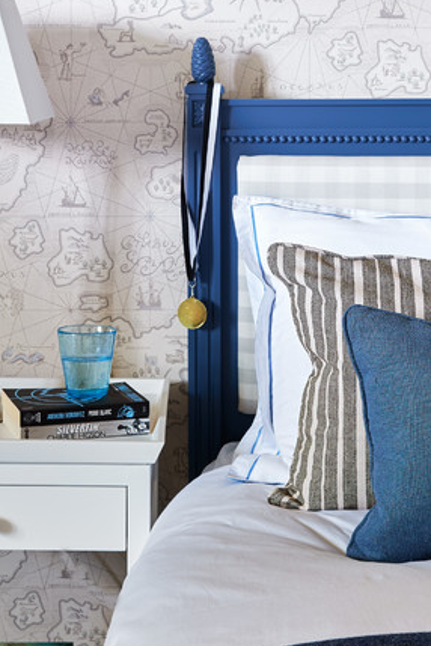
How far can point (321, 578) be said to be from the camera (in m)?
1.34

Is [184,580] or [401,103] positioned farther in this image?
[401,103]

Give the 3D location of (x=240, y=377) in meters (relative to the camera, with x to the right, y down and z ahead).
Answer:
(0.05, 0.10, 2.18)

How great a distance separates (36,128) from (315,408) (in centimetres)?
87

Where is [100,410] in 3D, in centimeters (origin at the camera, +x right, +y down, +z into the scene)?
(-19, 14, 193)

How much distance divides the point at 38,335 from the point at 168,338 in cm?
25

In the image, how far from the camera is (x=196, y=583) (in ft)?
4.55

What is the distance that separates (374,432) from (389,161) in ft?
2.47

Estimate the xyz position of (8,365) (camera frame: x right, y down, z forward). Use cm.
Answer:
(-40, 8, 228)

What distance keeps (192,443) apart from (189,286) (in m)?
0.30

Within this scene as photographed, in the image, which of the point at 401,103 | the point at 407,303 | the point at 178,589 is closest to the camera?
the point at 178,589

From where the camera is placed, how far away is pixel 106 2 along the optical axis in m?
2.15

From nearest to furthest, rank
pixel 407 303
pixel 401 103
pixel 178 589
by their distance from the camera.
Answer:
pixel 178 589, pixel 407 303, pixel 401 103

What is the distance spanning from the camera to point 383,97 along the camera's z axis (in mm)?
2154

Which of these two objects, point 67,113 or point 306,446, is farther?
point 67,113

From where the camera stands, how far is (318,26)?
2.14 meters

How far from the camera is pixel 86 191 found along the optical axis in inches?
87.2

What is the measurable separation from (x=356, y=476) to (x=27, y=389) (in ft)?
2.27

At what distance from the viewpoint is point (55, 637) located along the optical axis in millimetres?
2336

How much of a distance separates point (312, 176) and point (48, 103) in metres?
0.50

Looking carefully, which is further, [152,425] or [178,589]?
[152,425]

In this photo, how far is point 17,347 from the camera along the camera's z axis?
2.27 meters

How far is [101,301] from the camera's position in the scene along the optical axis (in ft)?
7.39
